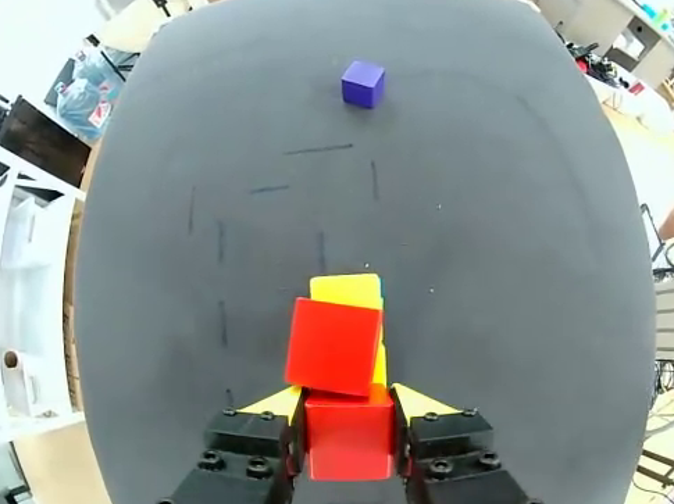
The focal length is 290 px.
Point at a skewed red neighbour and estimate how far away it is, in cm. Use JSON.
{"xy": [335, 346], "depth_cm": 9.6}
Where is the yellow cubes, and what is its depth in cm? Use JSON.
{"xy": [346, 290], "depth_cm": 13.1}
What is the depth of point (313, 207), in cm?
22.7
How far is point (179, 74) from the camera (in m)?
0.264
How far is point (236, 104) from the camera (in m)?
0.248
